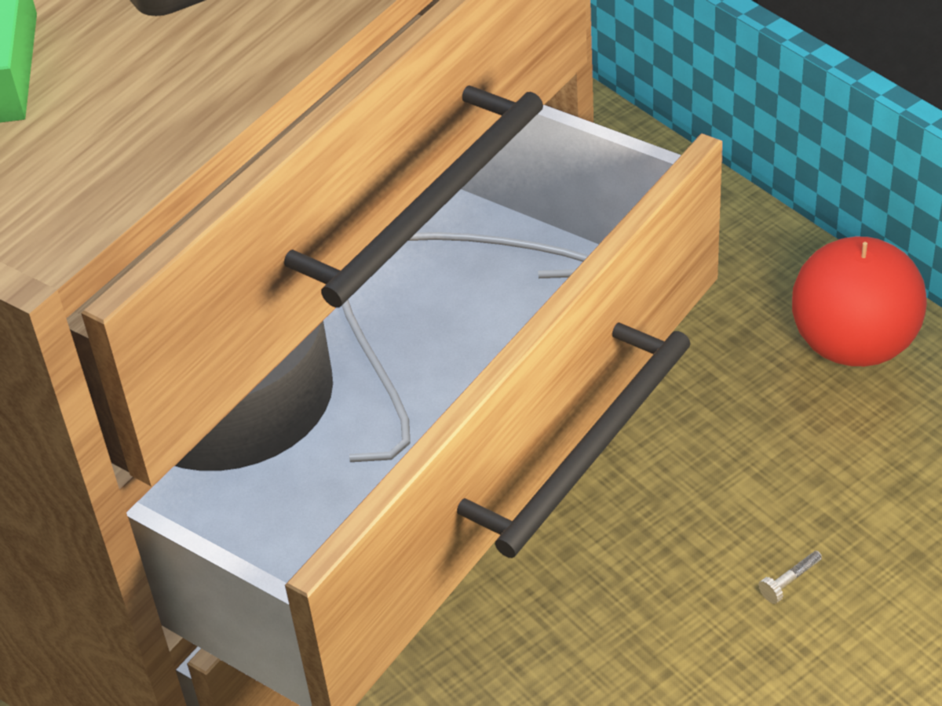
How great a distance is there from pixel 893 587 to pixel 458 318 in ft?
0.900

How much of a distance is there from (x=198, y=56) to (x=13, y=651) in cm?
32.8

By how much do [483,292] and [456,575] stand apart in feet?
0.638

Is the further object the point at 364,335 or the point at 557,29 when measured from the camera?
the point at 364,335

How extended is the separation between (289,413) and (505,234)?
18.4cm

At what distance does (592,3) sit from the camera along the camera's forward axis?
132.0 centimetres

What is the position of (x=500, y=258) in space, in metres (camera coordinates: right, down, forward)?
(0.016, -0.051, 1.009)

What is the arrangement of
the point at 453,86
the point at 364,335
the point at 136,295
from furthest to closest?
the point at 364,335, the point at 453,86, the point at 136,295

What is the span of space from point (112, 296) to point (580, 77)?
0.350 m

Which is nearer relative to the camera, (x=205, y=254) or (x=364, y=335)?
(x=205, y=254)

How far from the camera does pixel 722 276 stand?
117.6cm

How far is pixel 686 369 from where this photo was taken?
3.678ft

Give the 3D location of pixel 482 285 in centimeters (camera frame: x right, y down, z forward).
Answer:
(0.6, -3.6, 99.5)

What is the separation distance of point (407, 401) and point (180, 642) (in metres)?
0.173

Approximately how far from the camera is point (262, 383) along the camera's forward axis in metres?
0.887

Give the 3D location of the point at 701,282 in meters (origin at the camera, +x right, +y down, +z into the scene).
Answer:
(0.120, -0.037, 0.970)

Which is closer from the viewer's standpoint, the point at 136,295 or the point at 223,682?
the point at 136,295

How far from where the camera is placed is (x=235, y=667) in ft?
2.731

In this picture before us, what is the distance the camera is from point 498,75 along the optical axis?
87.2 centimetres

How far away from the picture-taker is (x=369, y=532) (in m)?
0.762

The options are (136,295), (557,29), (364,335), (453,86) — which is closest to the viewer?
(136,295)

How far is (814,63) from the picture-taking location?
1.156 metres

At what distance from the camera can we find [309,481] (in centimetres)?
90.5
